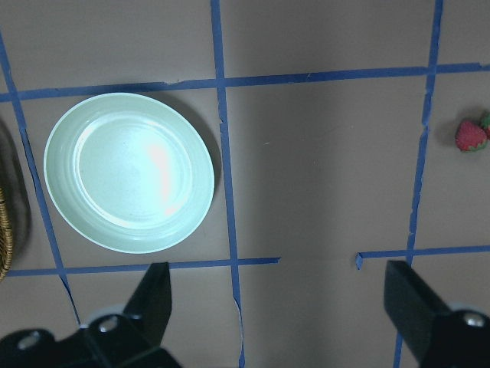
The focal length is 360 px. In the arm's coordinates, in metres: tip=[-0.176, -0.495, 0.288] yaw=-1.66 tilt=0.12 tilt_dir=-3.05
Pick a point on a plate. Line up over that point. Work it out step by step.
Plate: at (130, 176)
Spot straight below the gripper: (260, 139)
Error right in the picture ≈ -0.159 m
Error up in the picture ≈ -0.041 m
Picture right, in the arm's axes = (cos(yaw), sin(yaw)) = (cos(-1.66), sin(-1.66)) = (-0.089, -0.996)
Picture up, in the arm's axes = (-sin(yaw), cos(yaw)) = (0.996, -0.089)
Move = error right × picture right + error up × picture up = -0.159 × (-0.089, -0.996) + (-0.041) × (0.996, -0.089) = (-0.027, 0.162) m
New position = tip + move = (-0.176, -0.495) + (-0.027, 0.162) = (-0.203, -0.333) m
Distance to move = √((-0.027)² + 0.162²) = 0.164 m
Lined up before moving (within 0.02 m)? 0.164 ≥ 0.02, so no
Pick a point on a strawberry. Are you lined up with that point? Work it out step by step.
Strawberry: at (470, 136)
Spot straight below the gripper: (260, 139)
Error right in the picture ≈ 0.238 m
Error up in the picture ≈ 0.004 m
Picture right, in the arm's axes = (cos(yaw), sin(yaw)) = (cos(-1.66), sin(-1.66)) = (-0.089, -0.996)
Picture up, in the arm's axes = (-sin(yaw), cos(yaw)) = (0.996, -0.089)
Move = error right × picture right + error up × picture up = 0.238 × (-0.089, -0.996) + 0.004 × (0.996, -0.089) = (-0.017, -0.237) m
New position = tip + move = (-0.176, -0.495) + (-0.017, -0.237) = (-0.193, -0.732) m
Distance to move = √((-0.017)² + (-0.237)²) = 0.238 m
Lined up (within 0.02 m)? 0.238 ≥ 0.02, so no
